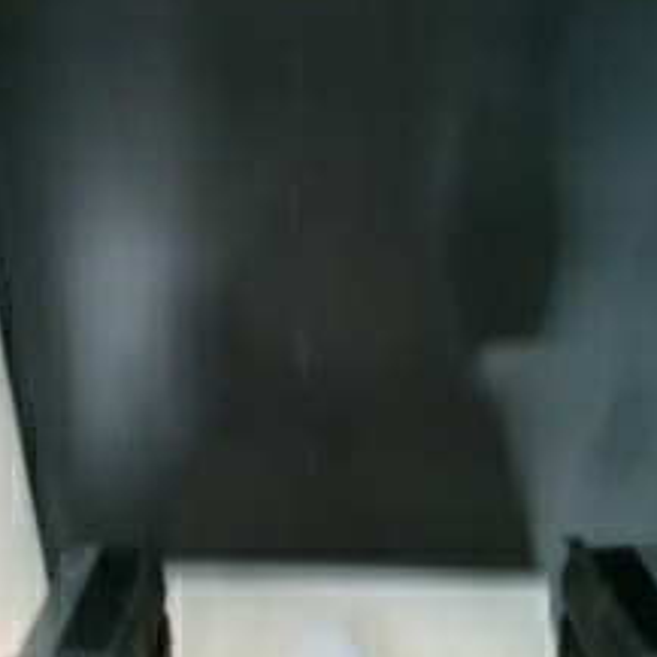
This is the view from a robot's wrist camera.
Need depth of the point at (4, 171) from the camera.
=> 81 mm
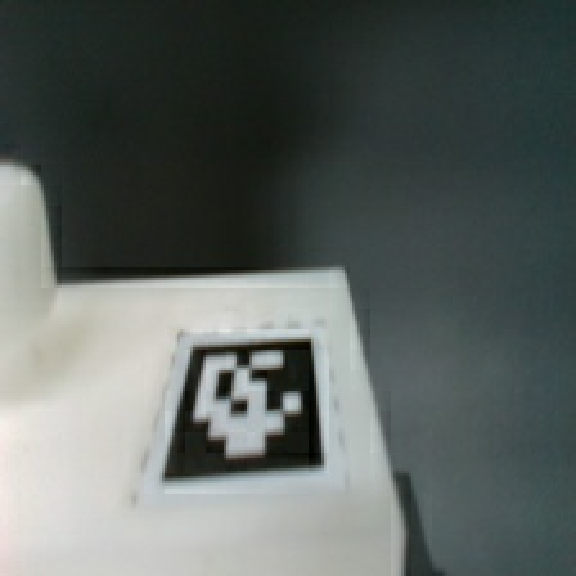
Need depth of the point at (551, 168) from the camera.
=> 126 mm
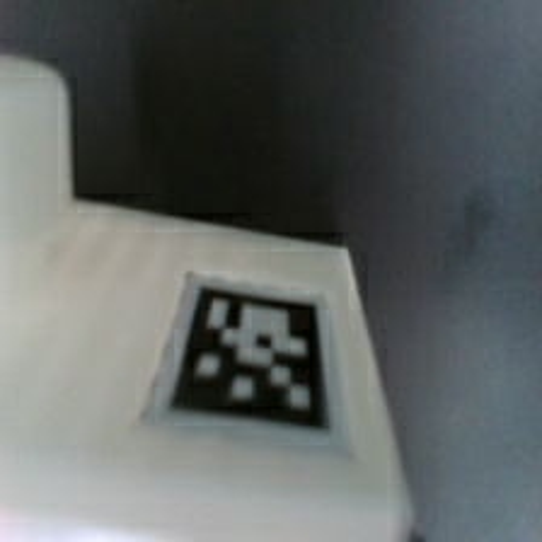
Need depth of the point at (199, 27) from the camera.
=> 71 mm
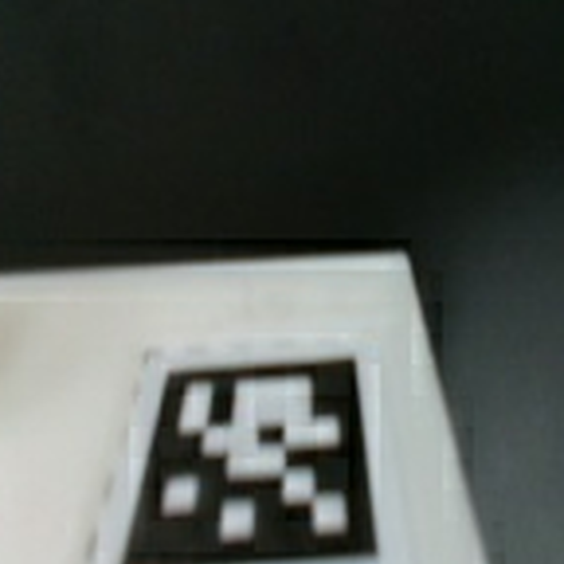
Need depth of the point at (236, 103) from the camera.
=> 92 mm
